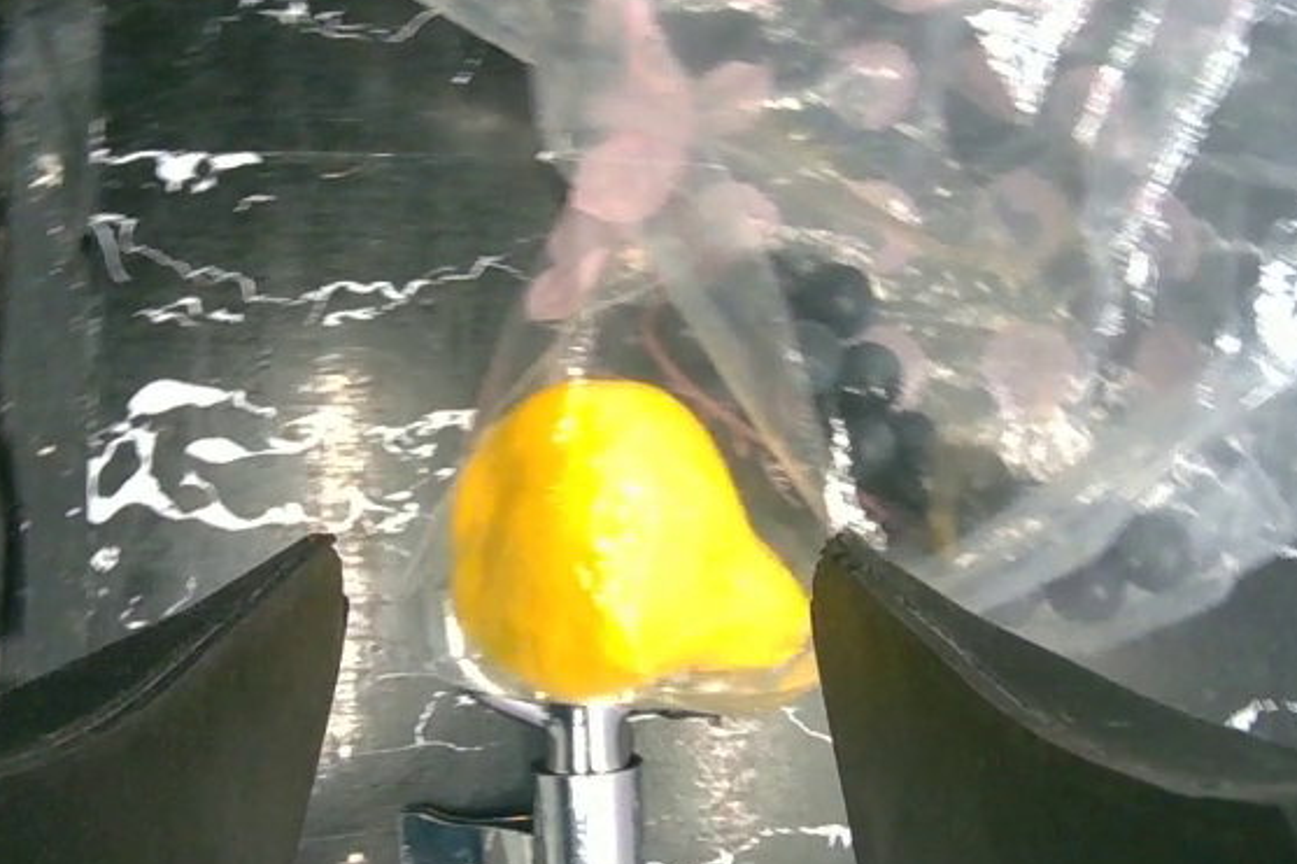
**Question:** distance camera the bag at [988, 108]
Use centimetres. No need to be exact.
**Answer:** 28

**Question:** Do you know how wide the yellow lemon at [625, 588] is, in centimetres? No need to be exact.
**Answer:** 7

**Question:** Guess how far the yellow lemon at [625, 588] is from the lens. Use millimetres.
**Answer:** 211

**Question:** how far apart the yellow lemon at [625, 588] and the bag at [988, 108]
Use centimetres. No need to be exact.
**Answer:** 18

